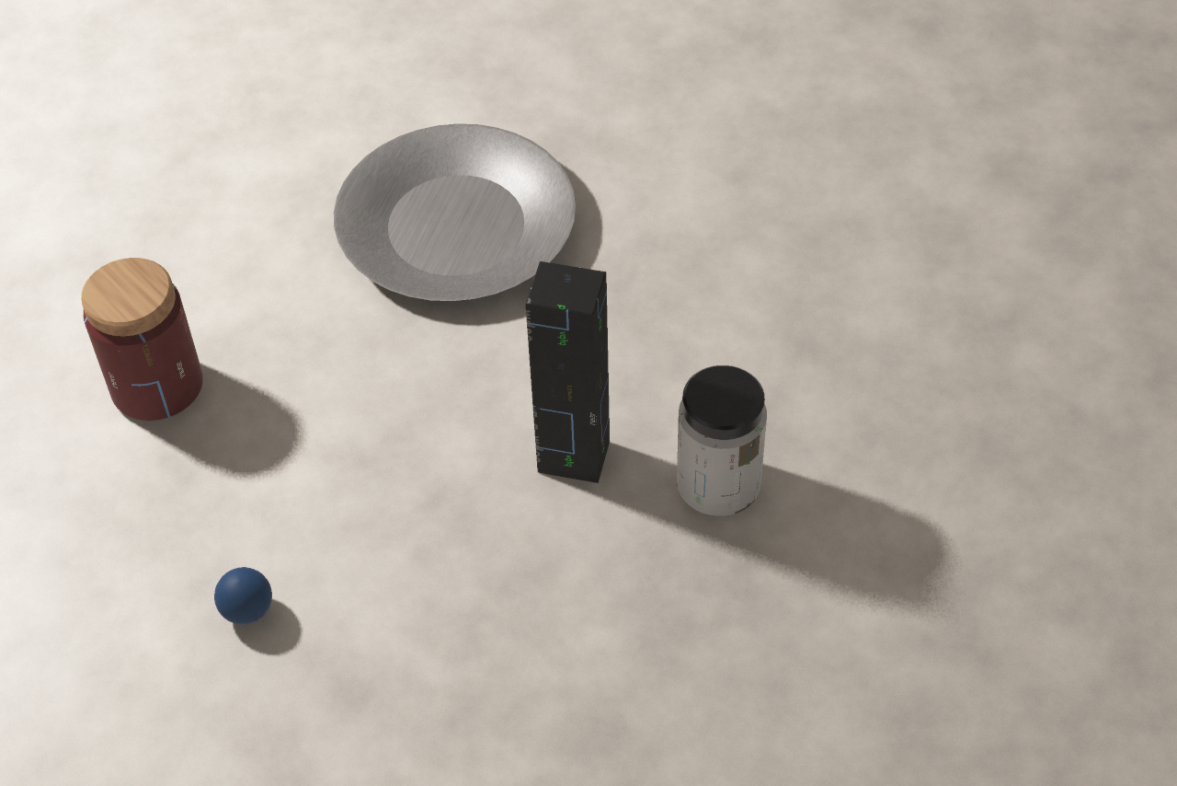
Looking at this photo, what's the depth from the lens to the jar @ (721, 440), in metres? 1.29 m
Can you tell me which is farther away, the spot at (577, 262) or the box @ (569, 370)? the spot at (577, 262)
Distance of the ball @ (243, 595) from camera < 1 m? nope
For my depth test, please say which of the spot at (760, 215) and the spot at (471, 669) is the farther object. the spot at (760, 215)
